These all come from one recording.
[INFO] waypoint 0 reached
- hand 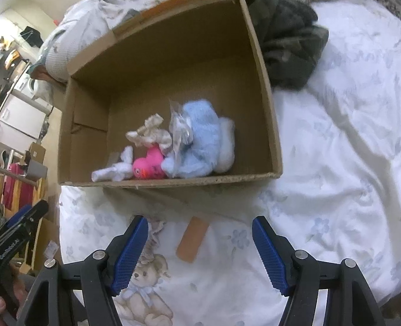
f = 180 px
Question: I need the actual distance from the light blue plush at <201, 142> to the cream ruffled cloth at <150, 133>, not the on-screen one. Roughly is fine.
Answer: 0.07 m

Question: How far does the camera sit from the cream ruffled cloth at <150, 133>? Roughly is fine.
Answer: 0.21 m

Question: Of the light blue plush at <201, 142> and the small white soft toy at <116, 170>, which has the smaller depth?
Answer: The light blue plush

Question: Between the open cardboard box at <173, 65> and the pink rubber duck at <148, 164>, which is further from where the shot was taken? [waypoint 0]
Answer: The open cardboard box

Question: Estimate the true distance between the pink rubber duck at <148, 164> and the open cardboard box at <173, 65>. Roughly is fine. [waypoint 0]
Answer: 0.16 m

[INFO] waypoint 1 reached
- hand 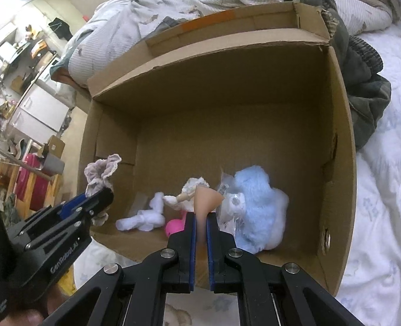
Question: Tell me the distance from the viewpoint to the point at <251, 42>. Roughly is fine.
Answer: 0.12 m

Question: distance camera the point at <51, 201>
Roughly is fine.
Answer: 0.98 m

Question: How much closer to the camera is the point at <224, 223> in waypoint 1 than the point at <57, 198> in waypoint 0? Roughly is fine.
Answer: 1.00 m

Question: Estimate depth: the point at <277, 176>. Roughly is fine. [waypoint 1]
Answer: 0.19 m

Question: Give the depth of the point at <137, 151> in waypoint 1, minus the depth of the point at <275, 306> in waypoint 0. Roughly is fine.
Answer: 0.16 m

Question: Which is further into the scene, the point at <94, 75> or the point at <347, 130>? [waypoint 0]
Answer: The point at <94, 75>

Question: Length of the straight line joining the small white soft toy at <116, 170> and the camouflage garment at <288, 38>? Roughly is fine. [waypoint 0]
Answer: 0.31 m

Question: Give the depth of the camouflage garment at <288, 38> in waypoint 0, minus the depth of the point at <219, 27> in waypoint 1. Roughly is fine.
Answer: -0.07 m

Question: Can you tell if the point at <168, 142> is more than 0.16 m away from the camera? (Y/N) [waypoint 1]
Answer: Y

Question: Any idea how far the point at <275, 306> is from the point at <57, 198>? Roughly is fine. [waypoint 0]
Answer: 1.65 m

